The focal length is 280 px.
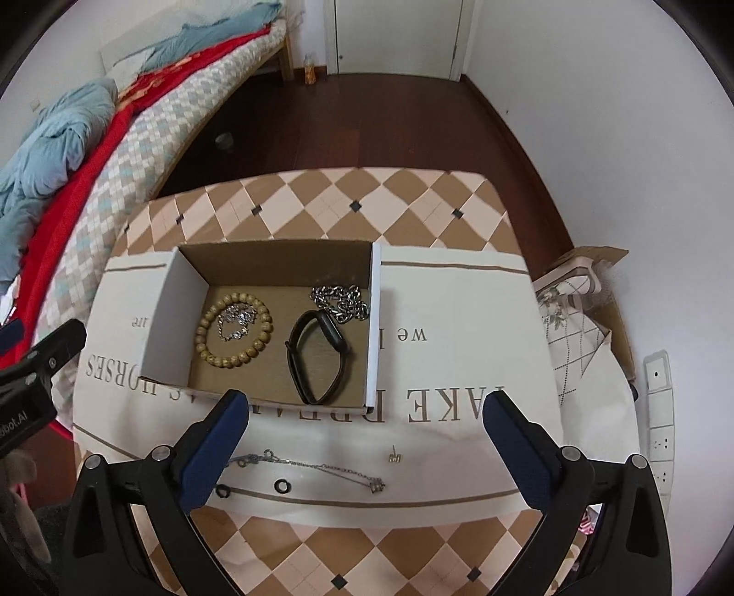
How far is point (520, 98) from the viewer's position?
0.876m

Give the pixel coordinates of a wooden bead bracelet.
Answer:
[234, 330]

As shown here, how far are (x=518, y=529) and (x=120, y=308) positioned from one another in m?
0.501

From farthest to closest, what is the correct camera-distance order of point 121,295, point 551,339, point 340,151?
point 340,151 > point 551,339 > point 121,295

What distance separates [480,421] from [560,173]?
1012mm

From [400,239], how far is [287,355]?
164 millimetres

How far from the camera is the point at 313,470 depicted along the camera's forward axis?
202mm

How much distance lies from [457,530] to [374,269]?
229 millimetres

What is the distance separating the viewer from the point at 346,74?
4.719 ft

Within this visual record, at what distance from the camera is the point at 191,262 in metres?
0.227

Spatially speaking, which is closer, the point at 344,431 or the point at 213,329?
the point at 344,431

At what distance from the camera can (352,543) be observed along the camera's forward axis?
0.176 metres

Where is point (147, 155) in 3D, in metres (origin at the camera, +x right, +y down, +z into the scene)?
(-0.470, -0.339, 0.405)

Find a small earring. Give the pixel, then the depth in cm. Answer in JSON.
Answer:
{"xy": [395, 457], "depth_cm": 20.7}

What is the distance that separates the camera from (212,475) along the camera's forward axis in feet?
0.234

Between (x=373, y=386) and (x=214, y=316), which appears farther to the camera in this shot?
(x=214, y=316)

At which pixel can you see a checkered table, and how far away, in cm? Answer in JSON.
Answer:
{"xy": [320, 196], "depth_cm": 31.6}

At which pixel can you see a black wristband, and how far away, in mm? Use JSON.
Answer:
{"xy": [318, 355], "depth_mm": 238}

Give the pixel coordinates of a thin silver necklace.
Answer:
(317, 467)

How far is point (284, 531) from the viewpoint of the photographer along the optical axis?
7.00 inches

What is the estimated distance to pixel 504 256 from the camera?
0.286 meters

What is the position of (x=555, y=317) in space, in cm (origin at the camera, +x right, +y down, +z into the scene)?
(41.3, 1.4, 51.1)

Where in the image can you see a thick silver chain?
(341,300)
